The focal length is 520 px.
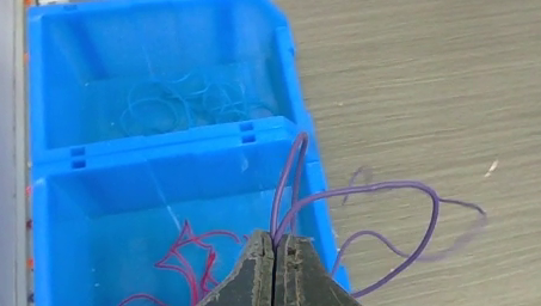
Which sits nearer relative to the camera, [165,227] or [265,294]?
[265,294]

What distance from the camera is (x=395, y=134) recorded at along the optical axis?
557 mm

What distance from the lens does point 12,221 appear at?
1.753 feet

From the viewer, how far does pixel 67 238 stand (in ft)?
1.416

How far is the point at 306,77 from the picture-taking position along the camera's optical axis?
58.2 centimetres

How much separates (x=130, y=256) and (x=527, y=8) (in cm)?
54.8

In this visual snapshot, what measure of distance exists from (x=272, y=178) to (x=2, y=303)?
0.920ft

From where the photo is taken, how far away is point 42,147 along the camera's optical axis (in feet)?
1.369

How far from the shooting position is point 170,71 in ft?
1.869

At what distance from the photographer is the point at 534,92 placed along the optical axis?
22.98 inches

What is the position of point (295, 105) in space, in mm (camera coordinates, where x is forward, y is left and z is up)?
(503, -25, 45)

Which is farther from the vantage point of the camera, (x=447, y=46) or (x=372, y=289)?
(x=447, y=46)

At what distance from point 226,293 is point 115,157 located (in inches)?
13.55

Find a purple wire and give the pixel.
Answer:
[401, 184]

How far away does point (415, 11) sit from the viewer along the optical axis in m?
0.624

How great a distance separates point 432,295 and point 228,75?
313 mm

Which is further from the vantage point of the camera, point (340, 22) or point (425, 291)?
point (340, 22)

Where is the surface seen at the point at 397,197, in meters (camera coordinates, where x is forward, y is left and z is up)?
(0.528, -0.131, -0.047)
